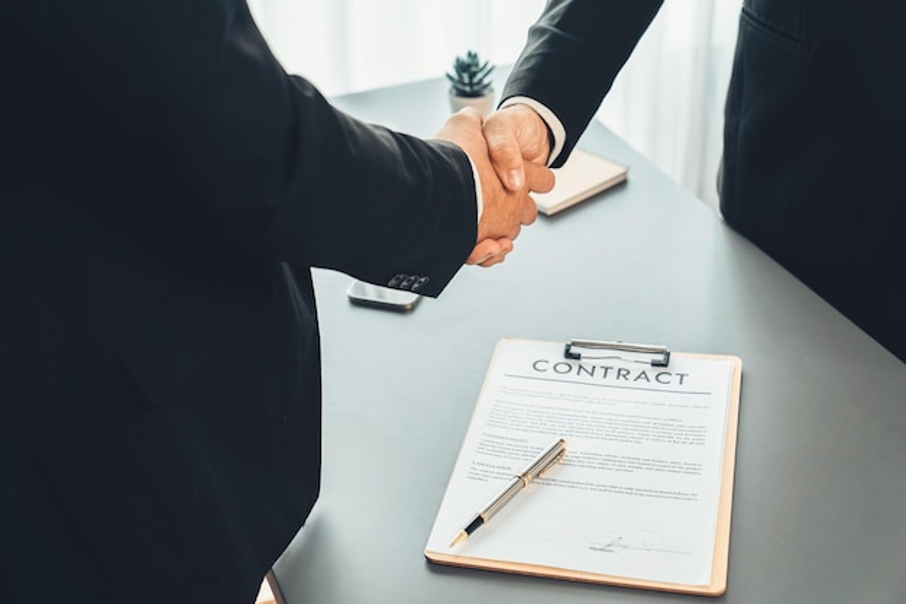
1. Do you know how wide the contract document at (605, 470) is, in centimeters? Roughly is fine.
24
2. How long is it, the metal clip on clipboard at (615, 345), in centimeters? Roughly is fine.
9
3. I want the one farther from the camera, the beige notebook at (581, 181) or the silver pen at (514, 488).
beige notebook
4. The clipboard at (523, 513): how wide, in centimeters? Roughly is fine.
22
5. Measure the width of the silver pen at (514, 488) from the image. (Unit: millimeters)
11
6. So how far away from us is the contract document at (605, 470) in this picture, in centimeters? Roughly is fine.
141
